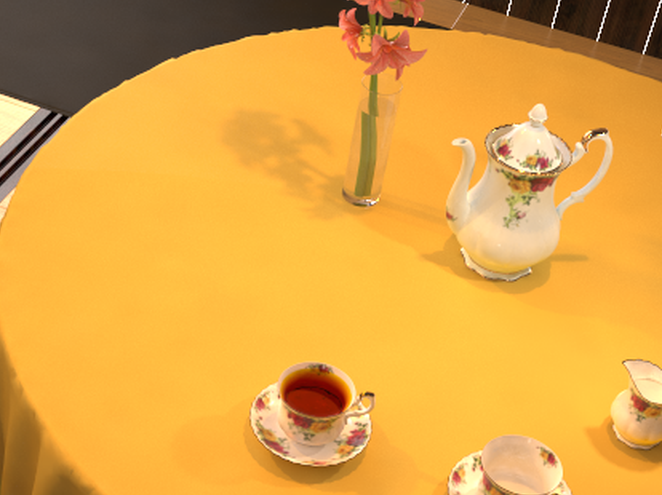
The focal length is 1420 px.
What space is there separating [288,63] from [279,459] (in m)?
0.86

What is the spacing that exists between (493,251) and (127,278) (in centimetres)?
48

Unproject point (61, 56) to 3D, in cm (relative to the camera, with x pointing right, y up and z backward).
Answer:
(-67, 48, -351)

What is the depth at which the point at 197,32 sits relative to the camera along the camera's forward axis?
3.68 m

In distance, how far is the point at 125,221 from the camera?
6.31 ft

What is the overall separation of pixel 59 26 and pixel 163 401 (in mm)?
2150

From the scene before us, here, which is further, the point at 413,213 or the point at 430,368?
the point at 413,213

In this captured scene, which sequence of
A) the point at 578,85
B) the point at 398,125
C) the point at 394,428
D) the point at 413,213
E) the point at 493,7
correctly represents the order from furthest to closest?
the point at 493,7 > the point at 578,85 > the point at 398,125 > the point at 413,213 > the point at 394,428

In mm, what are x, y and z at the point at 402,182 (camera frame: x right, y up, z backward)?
(102, 93, -2083)

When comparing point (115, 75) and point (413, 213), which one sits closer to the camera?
point (413, 213)

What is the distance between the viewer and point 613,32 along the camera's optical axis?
3896 mm

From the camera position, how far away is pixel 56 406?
1636 mm

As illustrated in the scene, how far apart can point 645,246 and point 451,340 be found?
378mm

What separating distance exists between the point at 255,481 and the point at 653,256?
0.73 meters

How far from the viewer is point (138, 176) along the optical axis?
201 centimetres

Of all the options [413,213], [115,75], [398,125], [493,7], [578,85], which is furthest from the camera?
[493,7]

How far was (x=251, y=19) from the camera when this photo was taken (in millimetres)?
3769

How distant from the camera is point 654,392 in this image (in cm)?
171

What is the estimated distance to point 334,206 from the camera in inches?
79.3

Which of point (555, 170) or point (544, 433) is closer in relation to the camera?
point (544, 433)

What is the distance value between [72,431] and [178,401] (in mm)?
135

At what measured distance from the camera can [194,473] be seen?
1.59 m

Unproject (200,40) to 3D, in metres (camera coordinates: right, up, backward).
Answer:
(-0.34, 0.53, -3.65)
